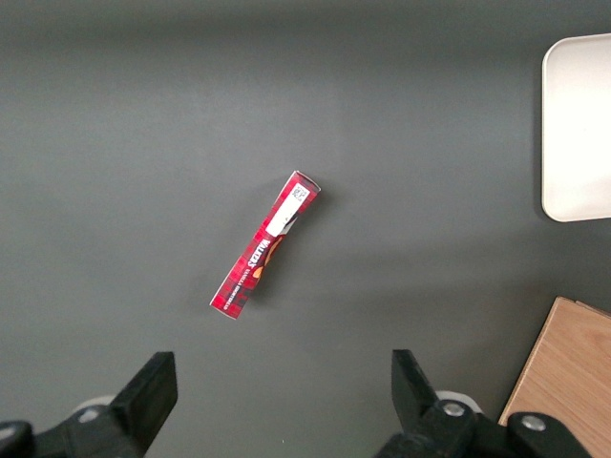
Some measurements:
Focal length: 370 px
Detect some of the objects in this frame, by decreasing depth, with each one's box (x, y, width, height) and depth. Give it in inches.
1. white plastic tray: [542, 33, 69, 188], 21.0 in
2. light wooden box: [499, 297, 112, 161], 20.6 in
3. red box: [210, 171, 111, 148], 18.8 in

